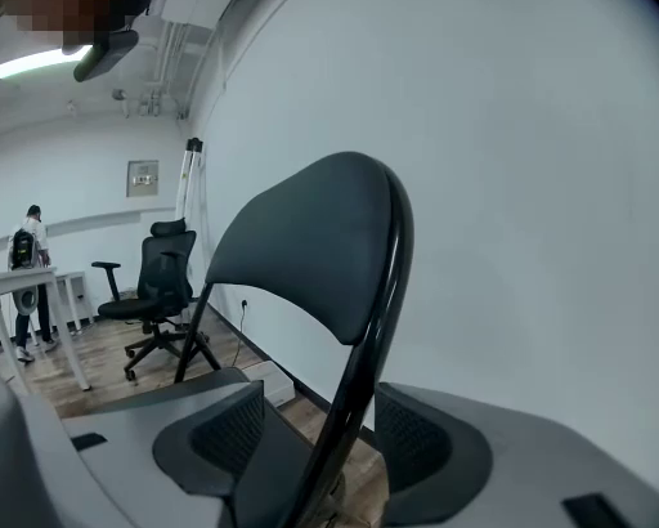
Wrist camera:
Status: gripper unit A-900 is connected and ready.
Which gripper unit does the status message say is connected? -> The connected gripper unit is A-900.
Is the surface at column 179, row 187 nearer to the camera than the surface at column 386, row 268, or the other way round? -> surface at column 386, row 268
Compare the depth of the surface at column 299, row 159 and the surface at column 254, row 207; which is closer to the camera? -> surface at column 254, row 207
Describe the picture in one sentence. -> A black folding chair stands close to the camera beside a plain pale wall, with a wheeled office chair, white tables and a person wearing a backpack farther back in the room.
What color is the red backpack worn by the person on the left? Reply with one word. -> Black
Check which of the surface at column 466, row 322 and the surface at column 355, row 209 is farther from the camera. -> surface at column 466, row 322
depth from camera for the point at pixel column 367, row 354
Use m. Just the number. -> 0.106
